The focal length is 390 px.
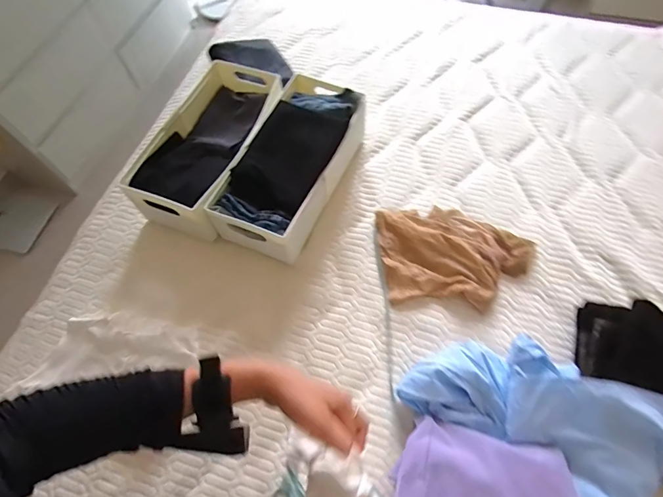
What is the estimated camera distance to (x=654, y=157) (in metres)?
1.000

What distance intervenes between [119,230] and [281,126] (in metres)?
0.480

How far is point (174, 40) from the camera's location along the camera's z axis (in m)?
2.027

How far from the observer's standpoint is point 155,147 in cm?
94.7

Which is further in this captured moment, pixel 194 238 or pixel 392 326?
pixel 194 238

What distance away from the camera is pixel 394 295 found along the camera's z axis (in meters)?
0.860

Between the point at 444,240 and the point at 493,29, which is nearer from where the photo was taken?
the point at 444,240

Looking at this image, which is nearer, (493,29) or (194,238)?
(194,238)

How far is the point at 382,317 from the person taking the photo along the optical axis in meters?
0.850

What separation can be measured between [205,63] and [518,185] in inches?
38.20

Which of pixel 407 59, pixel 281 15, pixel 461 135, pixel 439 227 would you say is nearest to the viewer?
pixel 439 227

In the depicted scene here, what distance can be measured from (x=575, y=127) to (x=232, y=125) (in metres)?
0.923

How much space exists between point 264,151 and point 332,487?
0.706m

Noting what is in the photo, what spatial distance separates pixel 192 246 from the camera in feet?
3.046

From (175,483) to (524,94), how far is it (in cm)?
128.7

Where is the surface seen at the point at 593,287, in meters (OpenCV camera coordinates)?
(0.565, 0.084, 0.851)

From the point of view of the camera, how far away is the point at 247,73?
1.093m

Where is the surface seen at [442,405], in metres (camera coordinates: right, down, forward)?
(0.202, 0.287, 0.720)

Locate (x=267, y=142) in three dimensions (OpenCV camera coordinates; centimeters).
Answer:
(-14.6, -24.1, 89.6)

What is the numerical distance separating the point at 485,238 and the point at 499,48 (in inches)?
27.23

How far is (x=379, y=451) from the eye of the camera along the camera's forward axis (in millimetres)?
728

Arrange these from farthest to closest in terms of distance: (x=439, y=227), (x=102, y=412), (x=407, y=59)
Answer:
(x=407, y=59), (x=439, y=227), (x=102, y=412)

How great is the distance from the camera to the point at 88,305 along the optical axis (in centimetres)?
89.5
